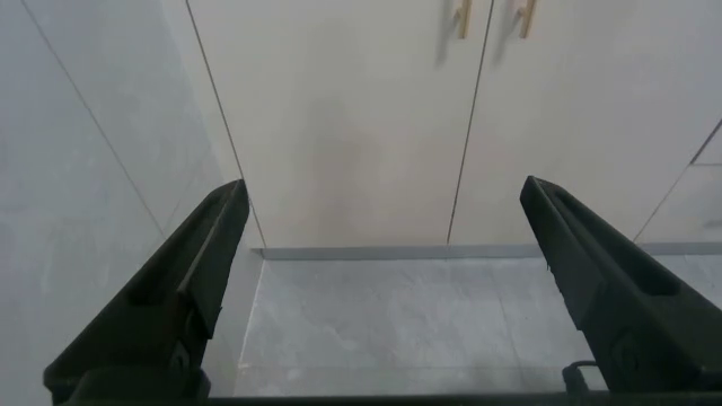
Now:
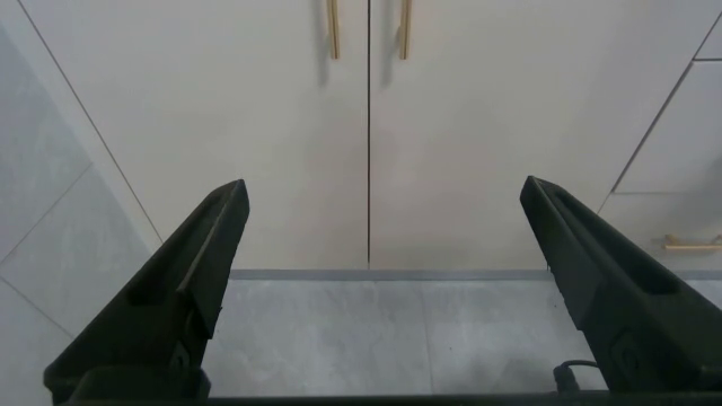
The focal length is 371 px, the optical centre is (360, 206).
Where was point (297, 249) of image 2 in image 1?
[385, 226]
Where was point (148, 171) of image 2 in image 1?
[265, 149]
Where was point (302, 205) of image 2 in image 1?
[400, 181]
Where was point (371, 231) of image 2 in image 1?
[458, 206]
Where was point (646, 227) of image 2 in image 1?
[714, 200]
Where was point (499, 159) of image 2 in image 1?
[588, 134]
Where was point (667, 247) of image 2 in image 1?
out of view
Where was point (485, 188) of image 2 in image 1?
[571, 163]
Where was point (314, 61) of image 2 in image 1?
[440, 41]
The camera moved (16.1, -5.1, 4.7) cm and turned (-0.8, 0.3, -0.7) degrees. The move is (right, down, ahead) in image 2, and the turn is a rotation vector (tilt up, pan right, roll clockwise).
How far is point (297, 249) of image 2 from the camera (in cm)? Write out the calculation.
Match in image 1: (385, 226)
Lens distortion: small
With the camera's turn undone = (385, 226) rotated by (0.8, -0.3, 0.7) degrees = (383, 221)
Shift in x = 383 - 297 = 86 px
Pixels from centre = 383 - 360 = 23 px
Depth = (focal length · move right - pixels from centre · move ahead) / shift = (371 · 16.1 - 23 · 4.7) / 86 = (5973.1 - 108.1) / 86 = 5865 / 86 = 68.2 cm
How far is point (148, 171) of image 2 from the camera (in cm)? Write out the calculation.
Match in image 1: (265, 149)
Lens distortion: small
With the camera's turn undone = (265, 149) rotated by (0.8, -0.3, 0.7) degrees = (263, 142)
Shift in x = 263 - 148 = 115 px
Pixels from centre = 263 - 360 = -97 px
Depth = (focal length · move right - pixels from centre · move ahead) / shift = (371 · 16.1 - (-97) · 4.7) / 115 = (5973.1 - (-455.9)) / 115 = 6429 / 115 = 55.9 cm
